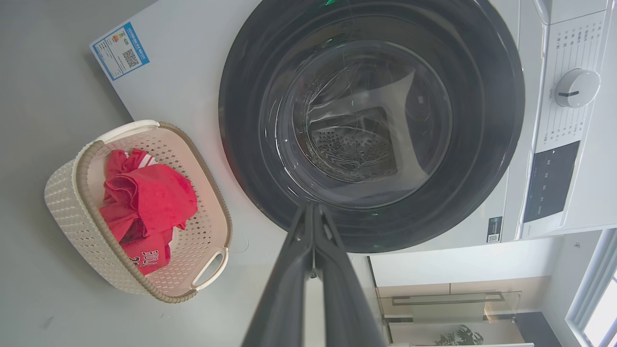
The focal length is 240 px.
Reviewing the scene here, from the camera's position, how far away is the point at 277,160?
431 mm

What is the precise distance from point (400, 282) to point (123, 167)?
3385mm

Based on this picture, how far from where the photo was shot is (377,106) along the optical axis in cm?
41.4

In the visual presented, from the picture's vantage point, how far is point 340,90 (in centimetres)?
41.5

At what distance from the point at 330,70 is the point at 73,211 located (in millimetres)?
404

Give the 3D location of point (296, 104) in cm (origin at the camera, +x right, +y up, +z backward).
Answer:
(-2.5, 12.2, -43.1)

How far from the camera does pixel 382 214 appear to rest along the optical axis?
0.433 meters

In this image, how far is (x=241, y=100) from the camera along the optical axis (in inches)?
14.53

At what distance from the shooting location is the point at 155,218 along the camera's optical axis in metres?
0.363

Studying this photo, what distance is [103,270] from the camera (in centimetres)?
30.6

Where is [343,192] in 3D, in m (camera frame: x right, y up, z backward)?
(0.068, -0.043, -0.479)

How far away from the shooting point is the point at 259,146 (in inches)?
16.11

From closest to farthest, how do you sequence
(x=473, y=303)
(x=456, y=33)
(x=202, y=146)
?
(x=456, y=33), (x=202, y=146), (x=473, y=303)

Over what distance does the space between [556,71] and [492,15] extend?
0.118m

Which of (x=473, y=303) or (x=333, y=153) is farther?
(x=473, y=303)

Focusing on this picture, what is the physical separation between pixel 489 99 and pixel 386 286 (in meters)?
3.396

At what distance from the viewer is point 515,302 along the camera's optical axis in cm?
247.8

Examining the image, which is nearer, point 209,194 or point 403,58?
point 403,58

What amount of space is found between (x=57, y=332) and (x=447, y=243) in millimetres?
645

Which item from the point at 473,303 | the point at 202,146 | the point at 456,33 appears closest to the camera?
the point at 456,33

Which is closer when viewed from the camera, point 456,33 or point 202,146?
point 456,33

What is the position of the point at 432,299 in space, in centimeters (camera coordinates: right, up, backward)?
(159.3, -167.3, -304.2)

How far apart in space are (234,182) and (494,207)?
1.568ft
